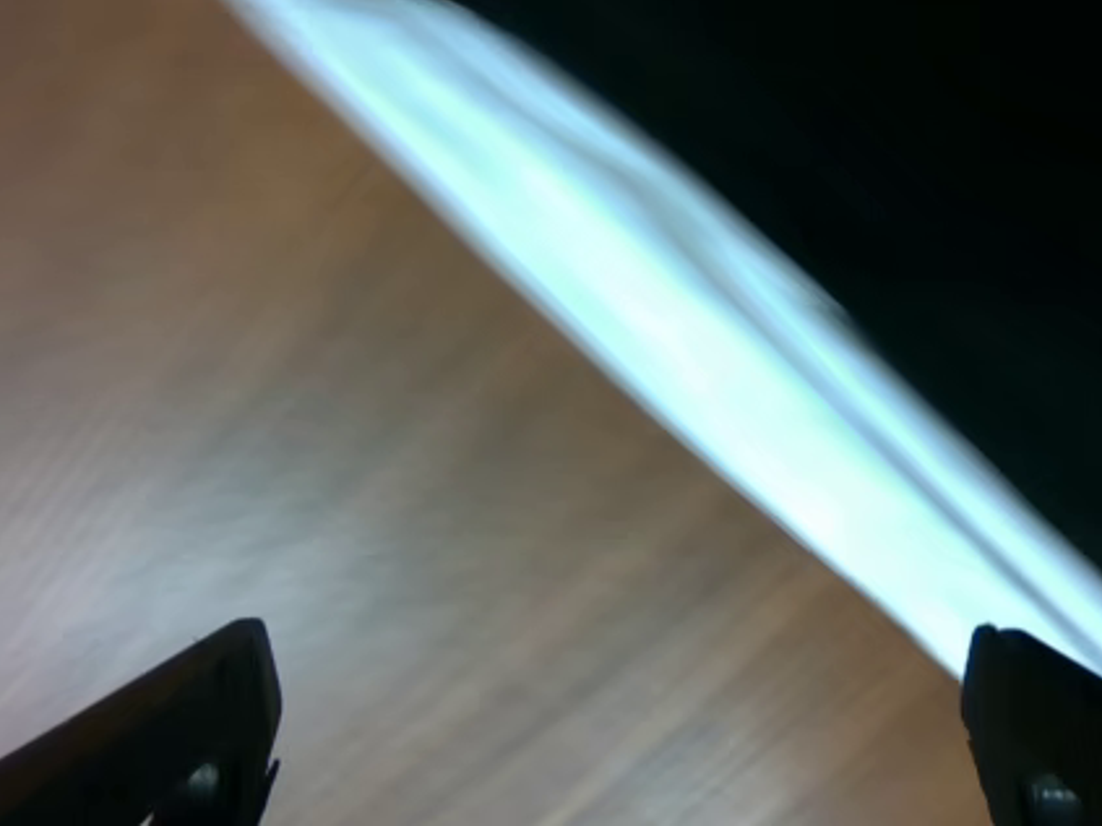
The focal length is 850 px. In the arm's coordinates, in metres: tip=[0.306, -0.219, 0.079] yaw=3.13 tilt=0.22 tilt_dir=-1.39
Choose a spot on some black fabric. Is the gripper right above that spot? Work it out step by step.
Black fabric: pixel (1077, 110)
Spot straight below the gripper: (658, 430)
Offset right in the image ≈ 0.076 m
Offset up in the image ≈ 0.066 m
Image right, in the arm's axes = (cos(yaw), sin(yaw)) = (cos(3.13), sin(3.13)) = (-1.000, 0.012)
Image up, in the arm's axes = (-sin(yaw), cos(yaw)) = (-0.012, -1.000)
Move = offset right × image right + offset up × image up = 0.076 × (-1.000, 0.012) + 0.066 × (-0.012, -1.000) = (-0.077, -0.065) m
Goal = tip + move = (0.306, -0.219) + (-0.077, -0.065) = (0.229, -0.284) m
Length of the move = √((-0.077)² + (-0.065)²) = 0.101 m
Lined up (within 0.02 m)? 0.101 ≥ 0.02, so no
